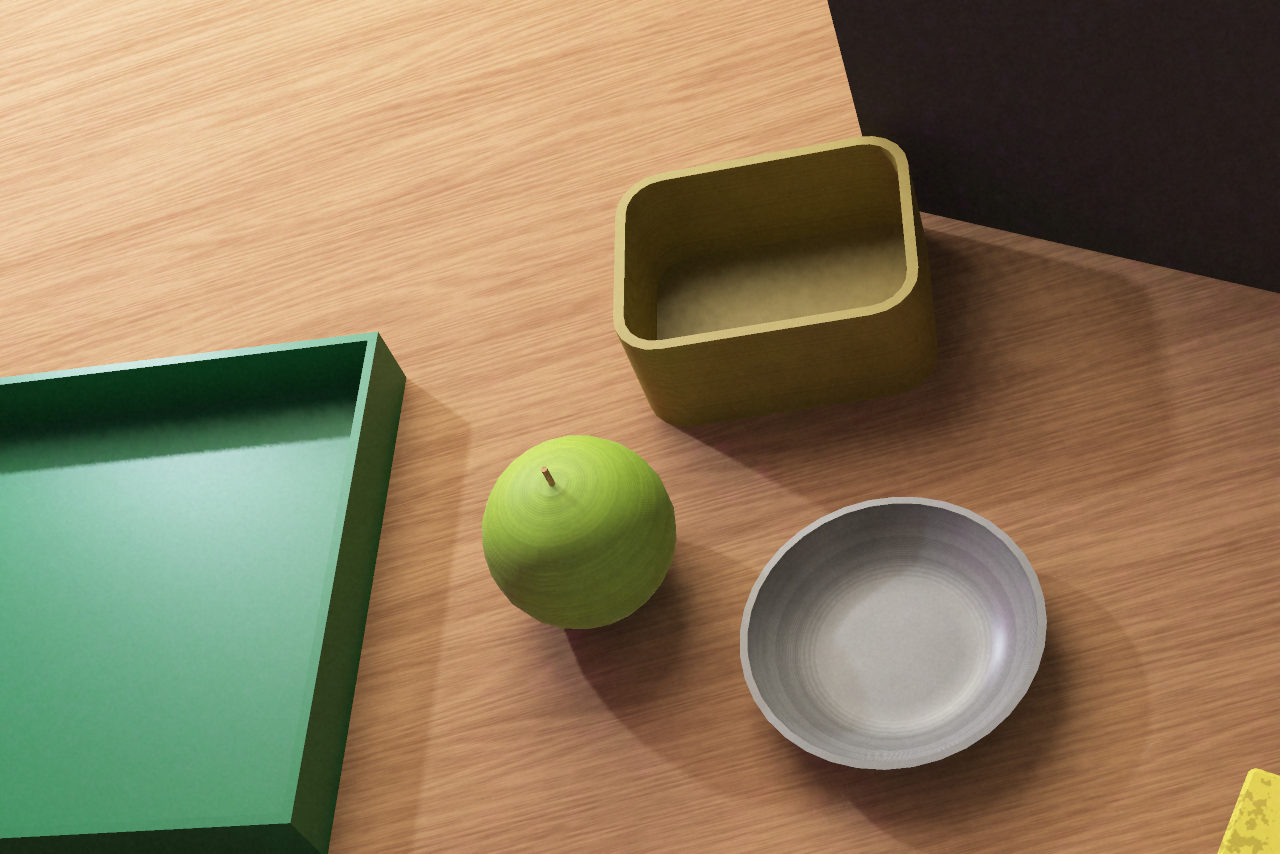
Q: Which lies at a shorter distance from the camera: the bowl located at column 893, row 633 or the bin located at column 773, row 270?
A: bowl
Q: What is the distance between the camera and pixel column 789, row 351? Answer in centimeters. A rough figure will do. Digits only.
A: 77
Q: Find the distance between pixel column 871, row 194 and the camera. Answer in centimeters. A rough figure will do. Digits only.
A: 83
